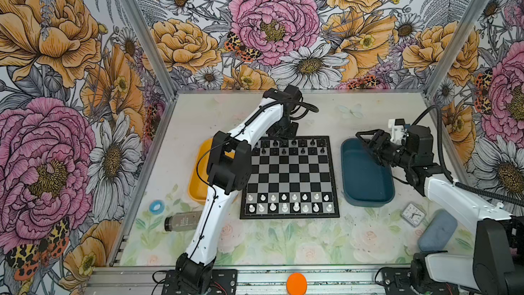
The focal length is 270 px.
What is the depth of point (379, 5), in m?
0.971
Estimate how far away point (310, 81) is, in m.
1.240
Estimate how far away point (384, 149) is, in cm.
77.9
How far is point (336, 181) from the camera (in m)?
0.950
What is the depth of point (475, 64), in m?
0.981
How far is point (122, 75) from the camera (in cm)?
92.1
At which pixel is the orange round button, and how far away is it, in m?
(296, 284), 0.670 m
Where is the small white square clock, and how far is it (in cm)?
(412, 214), 86.3 cm
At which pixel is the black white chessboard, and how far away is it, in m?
(288, 177), 0.947 m
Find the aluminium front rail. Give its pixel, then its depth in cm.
(122, 284), 76.9 cm
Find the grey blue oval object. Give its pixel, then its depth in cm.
(437, 233), 81.2 cm
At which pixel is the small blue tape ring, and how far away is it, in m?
(156, 207), 0.890 m
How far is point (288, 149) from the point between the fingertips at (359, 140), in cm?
27.6
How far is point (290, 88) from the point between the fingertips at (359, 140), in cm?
27.9
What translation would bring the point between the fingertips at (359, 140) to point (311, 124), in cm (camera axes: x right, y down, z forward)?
-13.4, -4.6, 25.2
